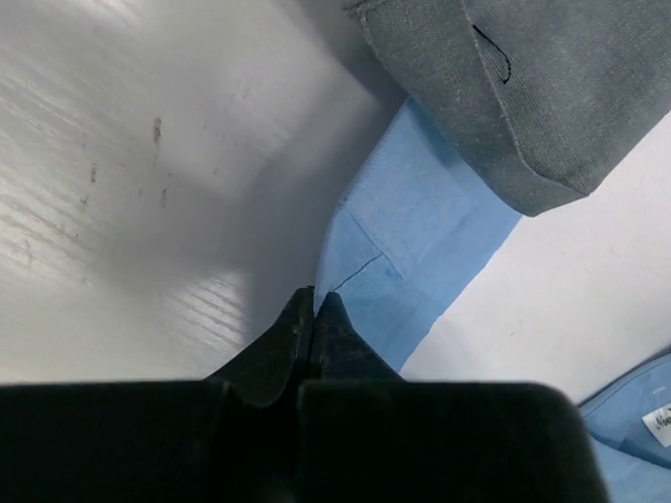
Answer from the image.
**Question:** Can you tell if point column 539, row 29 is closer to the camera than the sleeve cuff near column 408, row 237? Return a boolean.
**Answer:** true

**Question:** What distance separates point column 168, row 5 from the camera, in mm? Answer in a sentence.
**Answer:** From the viewpoint of this photo, point column 168, row 5 is 121 millimeters away.

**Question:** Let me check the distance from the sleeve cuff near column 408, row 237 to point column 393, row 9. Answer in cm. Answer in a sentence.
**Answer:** distance from the sleeve cuff near column 408, row 237 to point column 393, row 9 is roughly 8.9 centimeters

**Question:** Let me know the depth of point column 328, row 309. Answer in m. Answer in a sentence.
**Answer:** The distance from the camera to point column 328, row 309 is 0.121 meters.

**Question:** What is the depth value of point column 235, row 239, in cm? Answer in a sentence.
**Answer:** From the viewpoint of this photo, point column 235, row 239 is 15.3 centimeters away.

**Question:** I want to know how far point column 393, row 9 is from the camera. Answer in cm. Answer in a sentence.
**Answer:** The distance between the lens and point column 393, row 9 is 9.9 centimeters.

